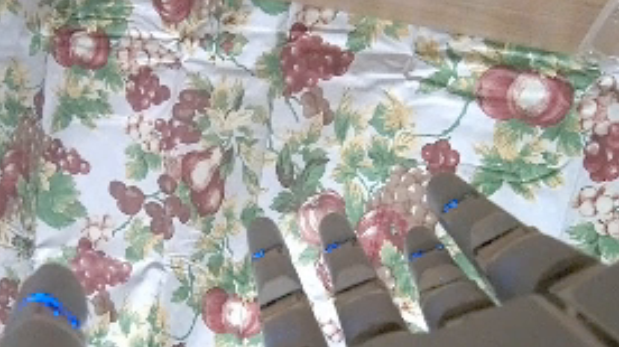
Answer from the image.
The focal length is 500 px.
The distance from the camera to pixel (232, 256) is 64.0 cm.
Comparing pixel (122, 175) with pixel (465, 61), the object at greater depth is pixel (122, 175).
Seen from the camera, pixel (90, 52) lies at a depth of 69.7 cm.
From the look of it, pixel (155, 207) is 70.6 cm from the camera.
The camera sees pixel (247, 68) at a depth of 67.1 cm.
The range from the camera to pixel (45, 7) is 72.0 cm.
